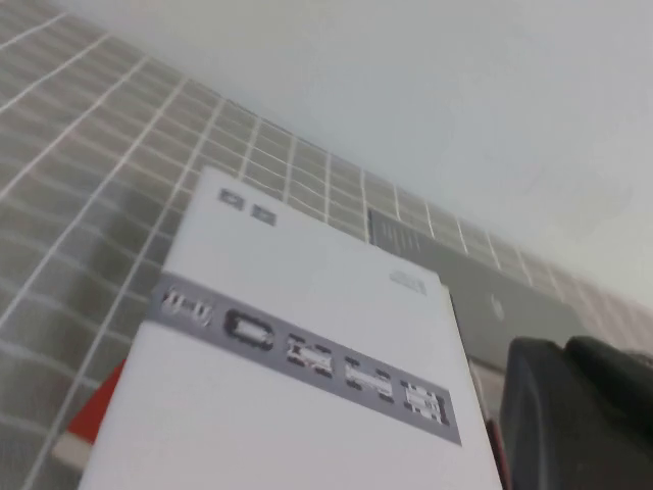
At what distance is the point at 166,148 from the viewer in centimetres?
56.8

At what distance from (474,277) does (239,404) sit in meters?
0.448

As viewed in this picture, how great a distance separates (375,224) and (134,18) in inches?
14.23

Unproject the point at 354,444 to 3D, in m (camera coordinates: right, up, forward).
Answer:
(0.017, -0.095, 0.308)

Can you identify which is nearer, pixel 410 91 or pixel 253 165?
pixel 253 165

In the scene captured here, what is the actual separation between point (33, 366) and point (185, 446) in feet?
0.360

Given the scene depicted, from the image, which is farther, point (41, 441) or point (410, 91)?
point (410, 91)

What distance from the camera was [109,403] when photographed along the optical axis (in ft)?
0.842

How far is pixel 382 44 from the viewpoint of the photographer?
2.334 feet

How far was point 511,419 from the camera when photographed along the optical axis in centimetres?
11.1

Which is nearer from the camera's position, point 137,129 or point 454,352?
point 454,352

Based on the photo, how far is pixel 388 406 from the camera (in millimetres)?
344

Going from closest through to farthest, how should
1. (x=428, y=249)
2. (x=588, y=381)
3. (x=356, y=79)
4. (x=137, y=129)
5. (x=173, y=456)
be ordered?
1. (x=588, y=381)
2. (x=173, y=456)
3. (x=137, y=129)
4. (x=428, y=249)
5. (x=356, y=79)

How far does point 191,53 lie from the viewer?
727mm

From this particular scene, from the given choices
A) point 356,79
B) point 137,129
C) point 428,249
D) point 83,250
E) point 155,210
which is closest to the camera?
point 83,250

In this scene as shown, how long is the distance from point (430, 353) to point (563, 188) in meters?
0.495

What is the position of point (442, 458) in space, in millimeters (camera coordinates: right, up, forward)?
(65, -111, 334)

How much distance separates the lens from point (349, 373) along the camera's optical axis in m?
0.349

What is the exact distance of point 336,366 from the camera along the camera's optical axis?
348 mm

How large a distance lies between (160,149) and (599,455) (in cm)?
53.3

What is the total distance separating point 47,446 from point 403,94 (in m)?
0.582

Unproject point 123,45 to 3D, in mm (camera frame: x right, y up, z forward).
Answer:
(-224, 237, 711)

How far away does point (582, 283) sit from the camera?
2.786 ft
